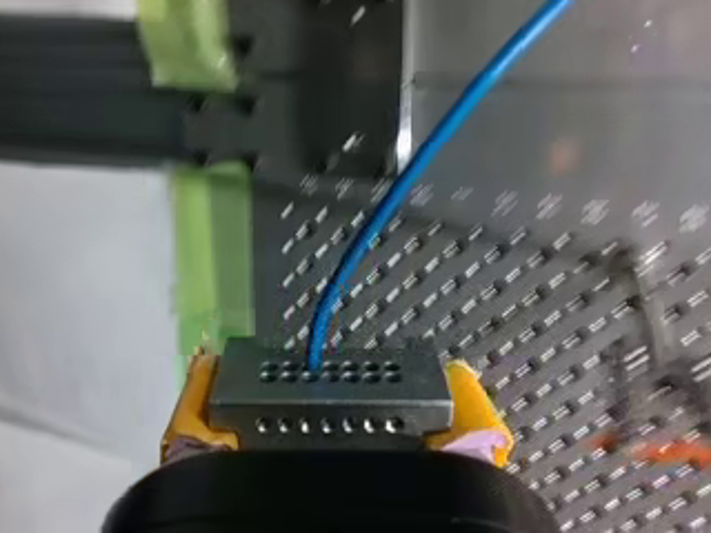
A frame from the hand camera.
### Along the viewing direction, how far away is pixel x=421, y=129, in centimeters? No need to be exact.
It's roughly 32 centimeters from the lens.

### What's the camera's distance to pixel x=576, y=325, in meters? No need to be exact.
The camera is 0.33 meters from pixel x=576, y=325.

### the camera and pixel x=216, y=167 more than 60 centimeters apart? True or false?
false

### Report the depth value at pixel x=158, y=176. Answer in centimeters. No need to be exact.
That's 38 centimeters.

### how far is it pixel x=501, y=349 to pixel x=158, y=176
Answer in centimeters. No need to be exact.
My estimate is 21 centimeters.

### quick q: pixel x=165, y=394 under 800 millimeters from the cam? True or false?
true

